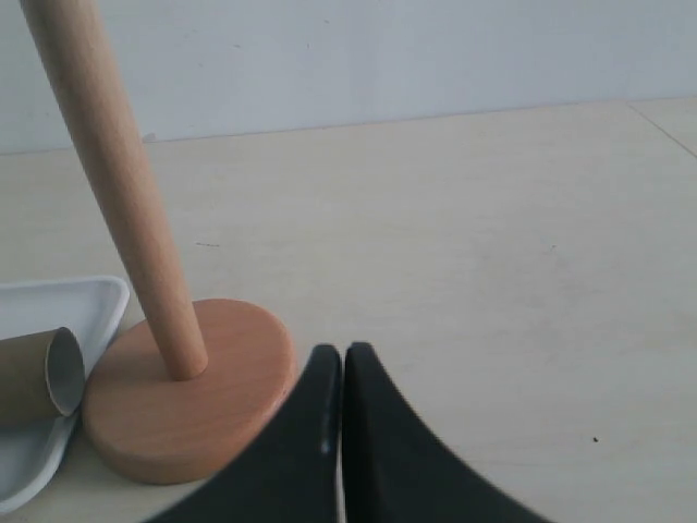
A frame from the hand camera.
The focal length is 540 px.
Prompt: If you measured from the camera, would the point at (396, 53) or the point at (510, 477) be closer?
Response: The point at (510, 477).

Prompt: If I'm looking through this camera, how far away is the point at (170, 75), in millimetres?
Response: 607 millimetres.

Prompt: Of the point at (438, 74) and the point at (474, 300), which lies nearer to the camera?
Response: The point at (474, 300).

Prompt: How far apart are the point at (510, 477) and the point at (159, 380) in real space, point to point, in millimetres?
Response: 201 millimetres.

